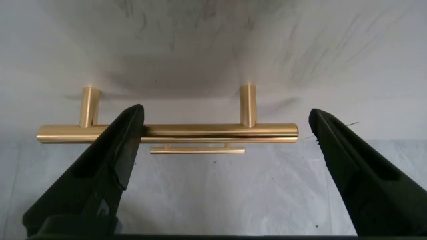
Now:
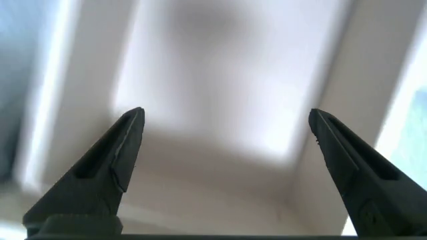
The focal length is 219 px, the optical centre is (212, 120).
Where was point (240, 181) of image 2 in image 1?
out of view
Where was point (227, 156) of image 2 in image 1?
out of view
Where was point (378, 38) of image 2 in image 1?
out of view
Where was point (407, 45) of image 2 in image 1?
out of view
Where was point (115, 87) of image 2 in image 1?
out of view
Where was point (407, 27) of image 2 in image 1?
out of view
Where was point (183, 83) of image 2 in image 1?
out of view
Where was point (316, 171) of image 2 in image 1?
out of view
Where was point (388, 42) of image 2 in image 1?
out of view
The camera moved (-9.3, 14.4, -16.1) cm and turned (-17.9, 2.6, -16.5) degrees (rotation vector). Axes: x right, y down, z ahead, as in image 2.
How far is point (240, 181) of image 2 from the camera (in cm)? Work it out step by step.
Match in image 1: out of view, so can't triangulate
Estimated depth ≈ 36.8 cm
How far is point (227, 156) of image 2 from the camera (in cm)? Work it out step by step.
Match in image 1: out of view, so can't triangulate
Estimated depth ≈ 36.3 cm
